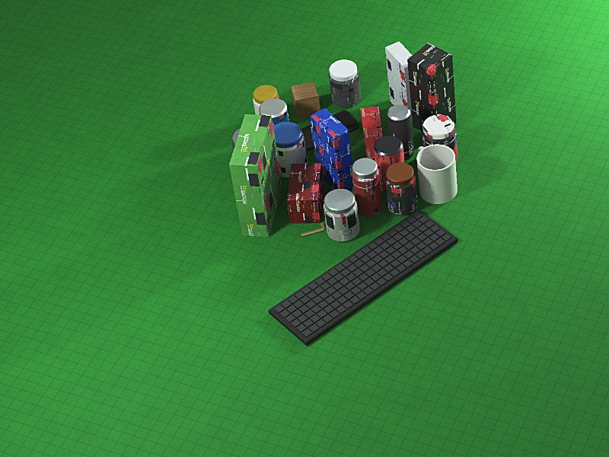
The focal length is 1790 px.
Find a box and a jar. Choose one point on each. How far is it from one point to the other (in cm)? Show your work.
Box: pixel (431, 84), depth ≈ 408.0 cm
Jar: pixel (289, 146), depth ≈ 408.9 cm
Offset across the image ≈ 35.2 cm
Depth offset = 408.9 - 408.0 = 0.9 cm
Straight-line distance = √(offset across the image² + depth offset²) = √(35.2² + 0.9²) = 35.2 cm
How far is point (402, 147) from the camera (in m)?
4.019
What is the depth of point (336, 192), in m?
3.962
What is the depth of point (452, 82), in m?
4.137
